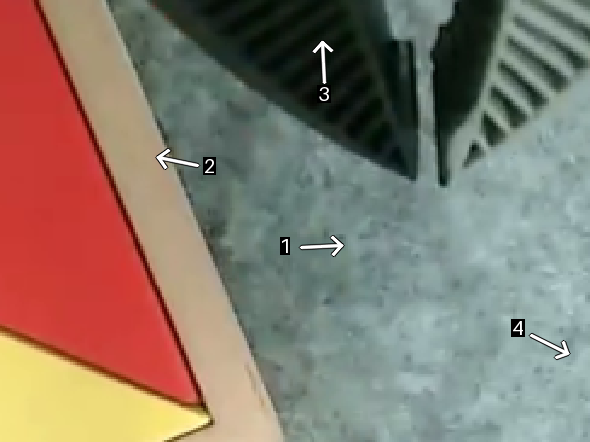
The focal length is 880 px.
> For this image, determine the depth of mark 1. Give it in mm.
168
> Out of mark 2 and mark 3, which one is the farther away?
mark 2
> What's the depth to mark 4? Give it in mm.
169
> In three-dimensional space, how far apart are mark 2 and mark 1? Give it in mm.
38
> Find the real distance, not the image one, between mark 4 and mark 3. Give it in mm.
96
